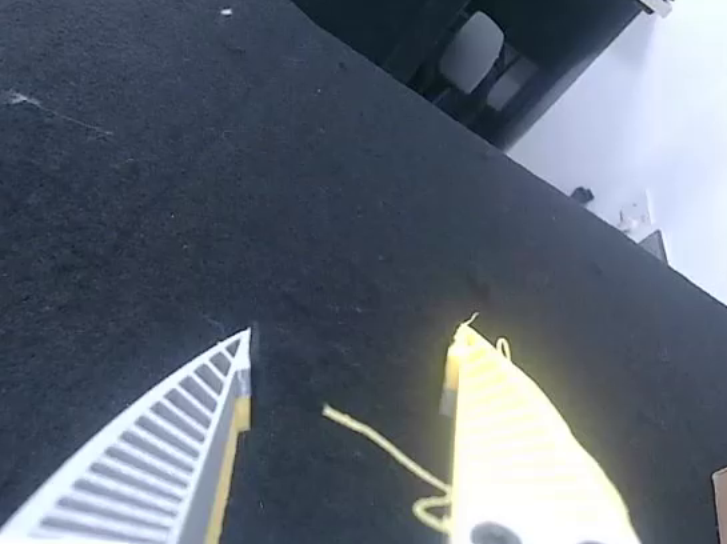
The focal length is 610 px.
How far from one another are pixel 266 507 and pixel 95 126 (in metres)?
0.17

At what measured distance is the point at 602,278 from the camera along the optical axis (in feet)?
1.31

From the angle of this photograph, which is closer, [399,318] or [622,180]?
[399,318]

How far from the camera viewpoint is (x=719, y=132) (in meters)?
1.33

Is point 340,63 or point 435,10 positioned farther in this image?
point 435,10

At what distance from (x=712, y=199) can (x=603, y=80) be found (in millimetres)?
440

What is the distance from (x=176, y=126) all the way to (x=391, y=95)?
0.17 m

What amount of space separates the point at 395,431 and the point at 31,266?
148mm

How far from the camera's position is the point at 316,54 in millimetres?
378

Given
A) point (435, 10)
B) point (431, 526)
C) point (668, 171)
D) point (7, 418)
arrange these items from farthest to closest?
1. point (668, 171)
2. point (435, 10)
3. point (431, 526)
4. point (7, 418)

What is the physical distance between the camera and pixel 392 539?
0.21 metres

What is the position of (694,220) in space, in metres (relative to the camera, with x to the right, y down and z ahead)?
(0.678, -0.106, 1.297)

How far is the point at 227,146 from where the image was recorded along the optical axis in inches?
11.34

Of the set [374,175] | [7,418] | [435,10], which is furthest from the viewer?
[435,10]

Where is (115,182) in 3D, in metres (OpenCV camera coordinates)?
(-0.101, -0.037, 0.241)

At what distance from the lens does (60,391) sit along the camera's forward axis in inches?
7.22

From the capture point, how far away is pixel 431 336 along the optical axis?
0.936 feet

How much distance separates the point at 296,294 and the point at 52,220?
0.10 metres

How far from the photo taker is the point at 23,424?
0.17 m

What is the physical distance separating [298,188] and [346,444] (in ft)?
0.42

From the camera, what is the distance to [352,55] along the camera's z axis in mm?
403

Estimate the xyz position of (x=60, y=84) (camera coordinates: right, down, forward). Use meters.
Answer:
(-0.131, -0.081, 0.255)
